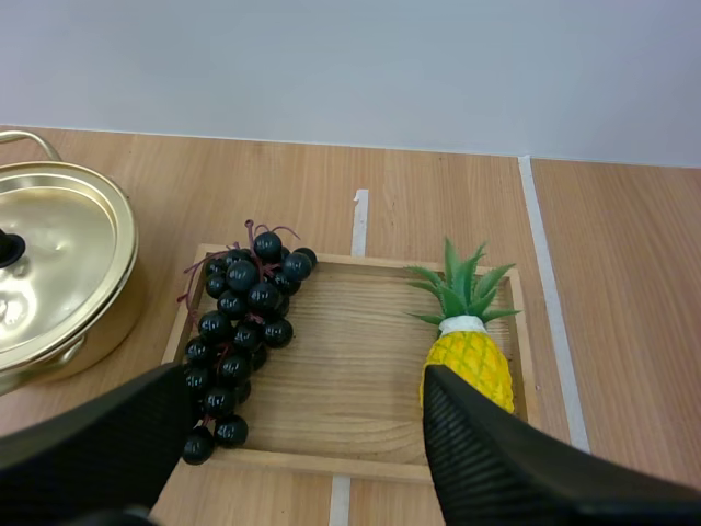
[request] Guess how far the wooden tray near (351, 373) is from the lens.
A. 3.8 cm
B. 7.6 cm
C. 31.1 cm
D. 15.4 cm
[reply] C
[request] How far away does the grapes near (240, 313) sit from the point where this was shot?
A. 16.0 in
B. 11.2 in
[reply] B
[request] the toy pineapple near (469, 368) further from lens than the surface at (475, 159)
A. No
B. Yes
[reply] A
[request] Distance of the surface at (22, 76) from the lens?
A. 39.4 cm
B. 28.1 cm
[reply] A
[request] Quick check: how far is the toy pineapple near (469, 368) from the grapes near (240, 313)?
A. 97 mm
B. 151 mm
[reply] B
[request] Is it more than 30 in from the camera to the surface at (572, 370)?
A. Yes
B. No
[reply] B
